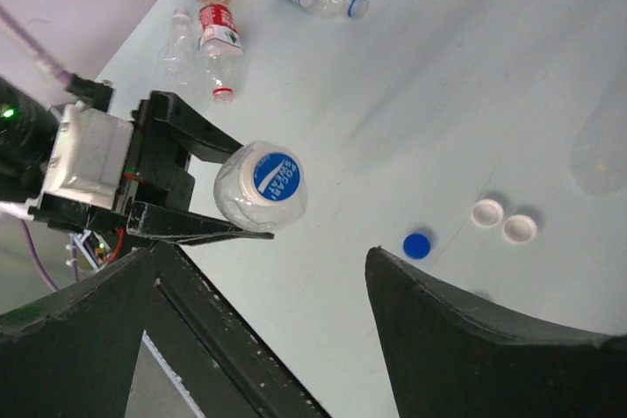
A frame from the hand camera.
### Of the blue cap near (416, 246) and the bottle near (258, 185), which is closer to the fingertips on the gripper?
the bottle

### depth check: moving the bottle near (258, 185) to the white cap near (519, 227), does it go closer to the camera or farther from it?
farther

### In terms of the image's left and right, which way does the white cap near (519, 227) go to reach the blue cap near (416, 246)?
left

